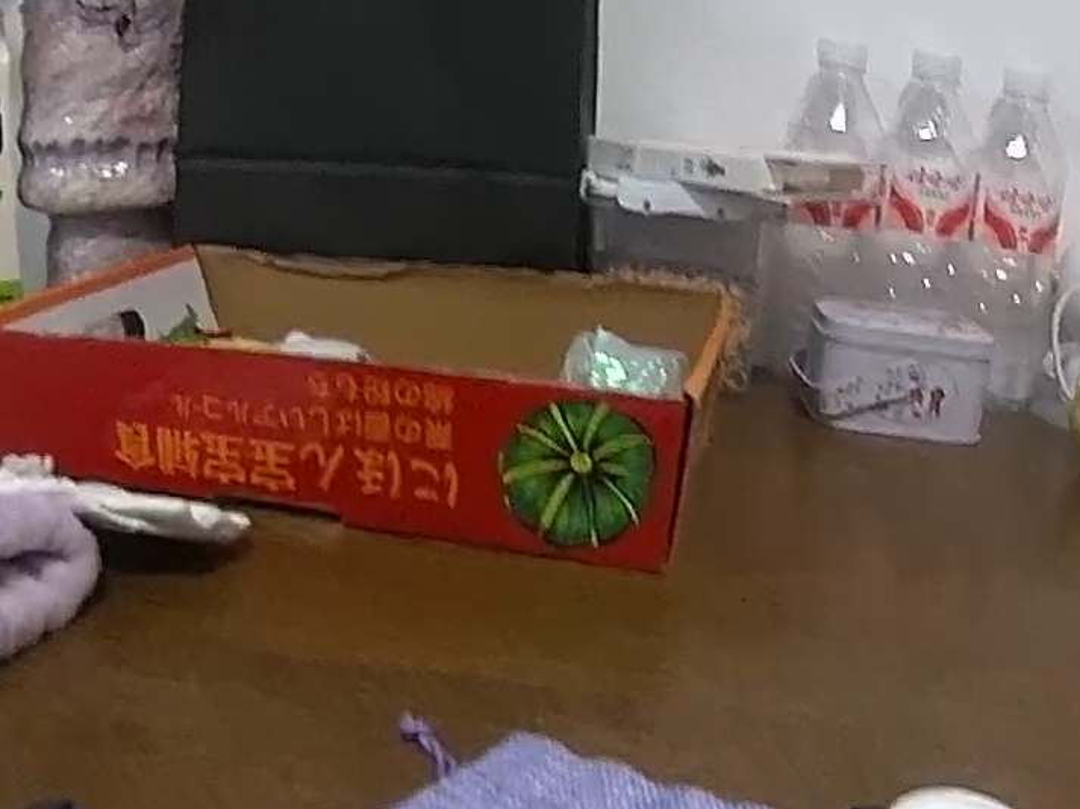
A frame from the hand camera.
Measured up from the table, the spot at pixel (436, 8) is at 219 mm.
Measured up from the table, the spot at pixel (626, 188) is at 119 mm.
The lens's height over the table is 181 mm.
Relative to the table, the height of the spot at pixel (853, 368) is 34 mm.
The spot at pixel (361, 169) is 121 mm above the table.
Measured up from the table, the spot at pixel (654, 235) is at 91 mm.
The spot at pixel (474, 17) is 213 mm above the table.
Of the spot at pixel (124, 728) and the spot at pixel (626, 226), the spot at pixel (124, 728) is lower.
